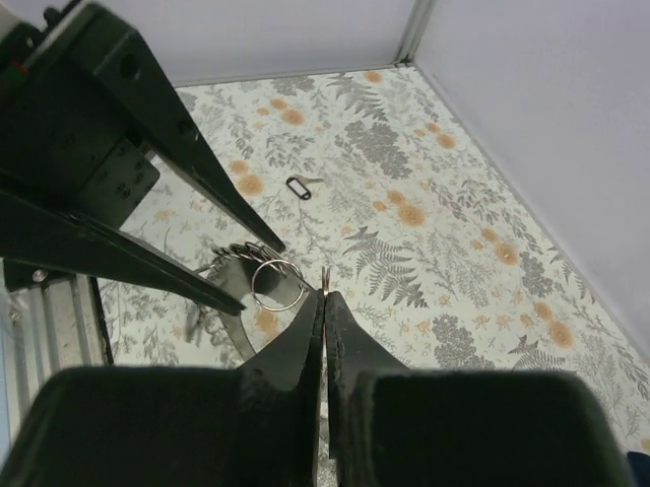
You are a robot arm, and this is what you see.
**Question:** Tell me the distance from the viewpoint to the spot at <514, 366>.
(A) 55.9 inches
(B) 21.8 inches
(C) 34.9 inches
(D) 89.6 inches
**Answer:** B

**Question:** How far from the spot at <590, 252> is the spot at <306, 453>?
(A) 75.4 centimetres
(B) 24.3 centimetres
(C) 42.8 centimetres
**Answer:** A

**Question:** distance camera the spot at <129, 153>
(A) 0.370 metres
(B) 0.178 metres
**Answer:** B

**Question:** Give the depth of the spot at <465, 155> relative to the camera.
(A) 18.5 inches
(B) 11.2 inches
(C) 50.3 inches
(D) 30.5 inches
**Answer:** D

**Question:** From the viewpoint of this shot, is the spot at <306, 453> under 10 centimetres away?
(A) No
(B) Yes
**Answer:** B

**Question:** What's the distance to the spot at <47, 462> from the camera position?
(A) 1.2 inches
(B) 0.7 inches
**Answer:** A

